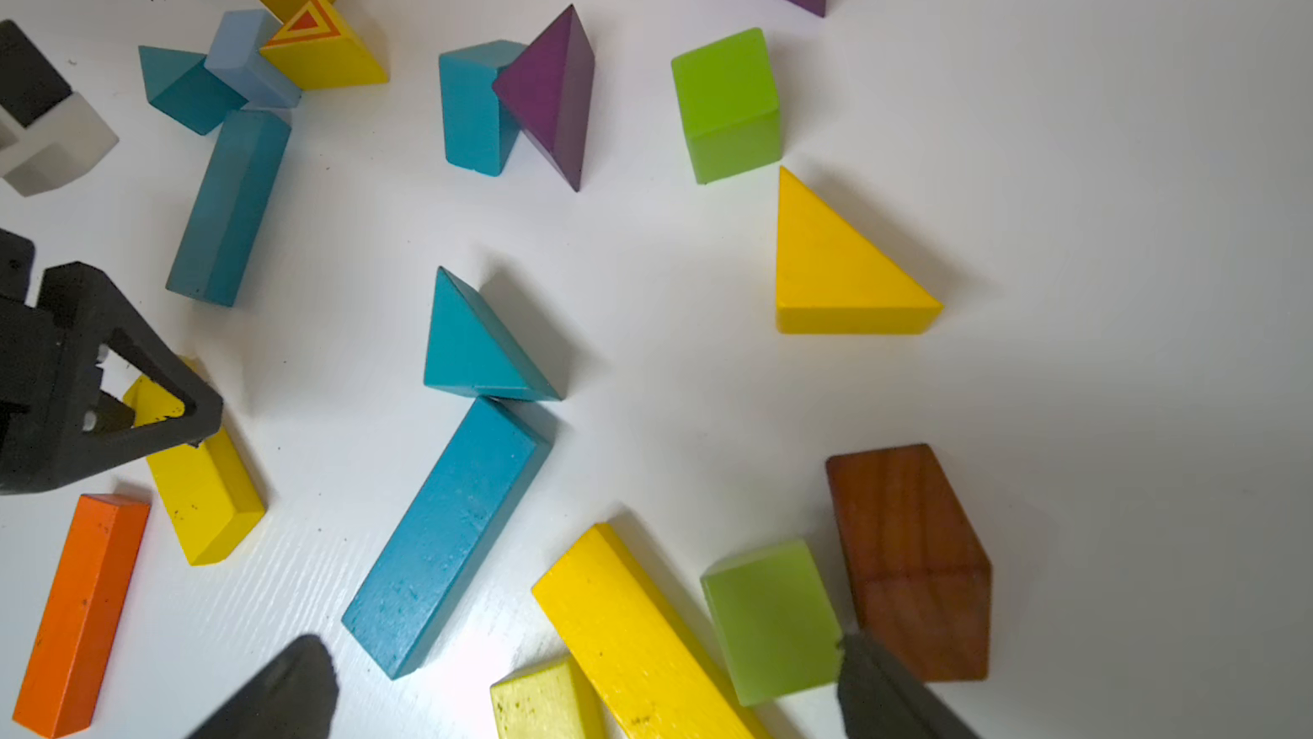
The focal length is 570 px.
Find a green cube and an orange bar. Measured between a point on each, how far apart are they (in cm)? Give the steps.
Green cube: at (775, 622), depth ≈ 14.6 cm
Orange bar: at (84, 613), depth ≈ 24.3 cm
Gap across the image ≈ 26.6 cm
Depth gap = 24.3 − 14.6 = 9.7 cm
Straight-line distance = √(gap across the image² + depth gap²) = √(26.6² + 9.7²) = 28.3 cm
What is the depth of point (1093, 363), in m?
0.161
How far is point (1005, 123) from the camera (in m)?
0.182
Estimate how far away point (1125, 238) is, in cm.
16.5
